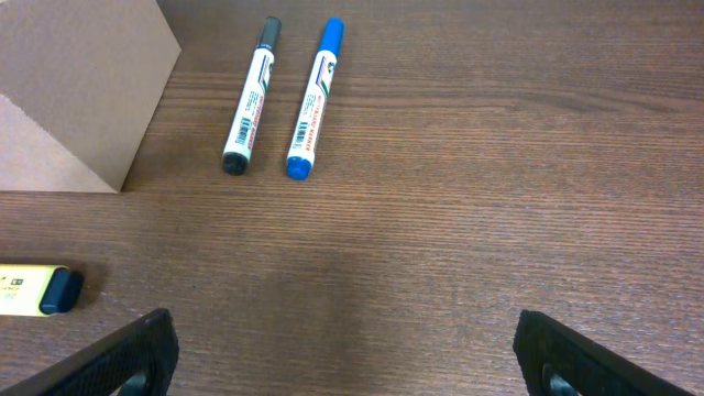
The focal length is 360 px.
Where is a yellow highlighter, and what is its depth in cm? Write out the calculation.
Location: (40, 287)
Opposite edges: (40, 316), (41, 265)
Size in pixels = √((41 − 40)² + (316 − 265)²) = 51 px
Actual size ≈ 2.5 cm
Depth = focal length × actual size ÷ size in pixels = 360 × 2.5 ÷ 51 = 17.6 cm
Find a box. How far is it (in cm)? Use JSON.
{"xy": [89, 50], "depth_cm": 19.1}
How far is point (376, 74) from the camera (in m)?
0.260
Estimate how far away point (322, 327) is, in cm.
17.5
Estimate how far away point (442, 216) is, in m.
0.201
